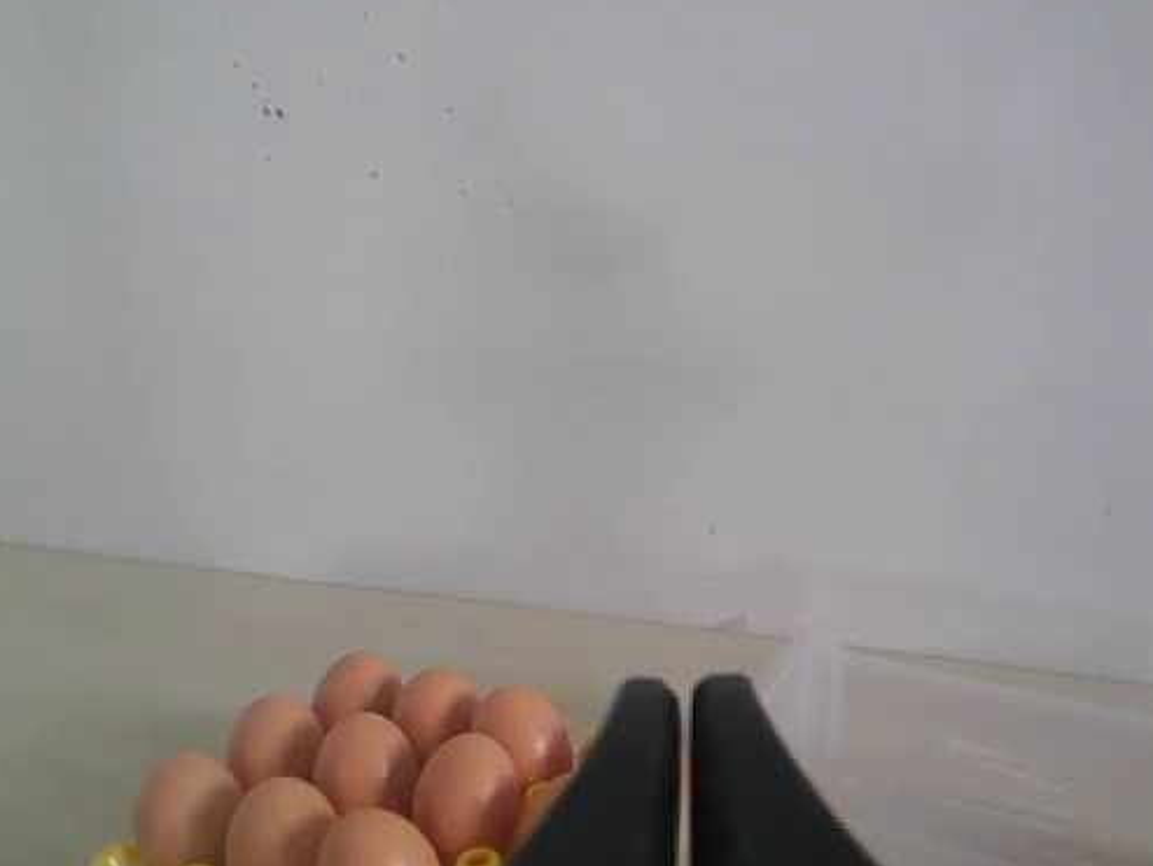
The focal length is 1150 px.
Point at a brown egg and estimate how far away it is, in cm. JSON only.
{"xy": [190, 799], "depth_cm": 46.3}
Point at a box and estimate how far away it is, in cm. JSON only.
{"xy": [1023, 811], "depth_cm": 55.0}
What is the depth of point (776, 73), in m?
0.604
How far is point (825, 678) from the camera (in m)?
0.621
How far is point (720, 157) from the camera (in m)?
0.629
